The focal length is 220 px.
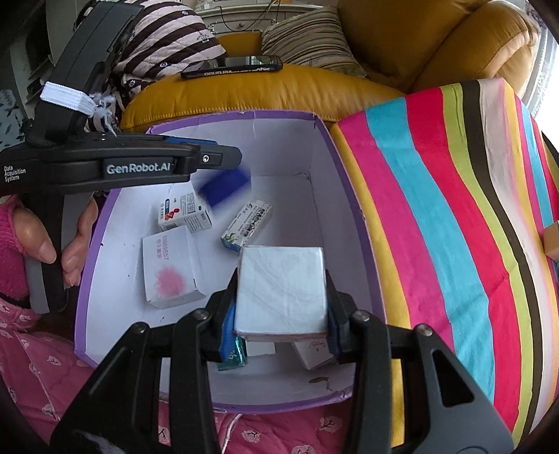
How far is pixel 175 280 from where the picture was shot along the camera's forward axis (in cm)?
22.1

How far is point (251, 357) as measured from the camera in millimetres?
202

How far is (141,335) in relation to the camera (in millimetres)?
62

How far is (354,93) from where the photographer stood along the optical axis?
0.28 metres

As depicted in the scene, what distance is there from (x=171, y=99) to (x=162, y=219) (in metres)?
0.19

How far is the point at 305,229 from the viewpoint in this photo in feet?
0.93

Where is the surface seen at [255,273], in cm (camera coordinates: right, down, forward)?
(-1.1, 2.1, 9.7)

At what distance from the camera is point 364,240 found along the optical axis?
0.15 meters

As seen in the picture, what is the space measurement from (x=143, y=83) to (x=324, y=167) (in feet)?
2.07

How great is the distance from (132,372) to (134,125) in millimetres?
361

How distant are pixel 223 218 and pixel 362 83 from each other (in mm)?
324

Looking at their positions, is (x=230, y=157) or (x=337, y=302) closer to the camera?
(x=337, y=302)

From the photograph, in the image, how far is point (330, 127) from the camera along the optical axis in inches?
10.81

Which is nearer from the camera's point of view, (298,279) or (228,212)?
(298,279)

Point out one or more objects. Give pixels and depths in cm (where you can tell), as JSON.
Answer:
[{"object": "white foil-wrapped box", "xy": [281, 289], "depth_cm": 9.2}, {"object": "pink blotch", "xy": [170, 272], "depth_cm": 22.6}, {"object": "purple-rimmed cardboard box", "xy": [243, 115], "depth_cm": 26.3}, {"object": "small blue box", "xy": [224, 187]}]

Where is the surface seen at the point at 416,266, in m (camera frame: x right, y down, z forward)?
(0.114, 0.034, 0.153)

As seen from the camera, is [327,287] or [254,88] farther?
[254,88]

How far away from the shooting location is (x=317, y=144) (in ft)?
0.87
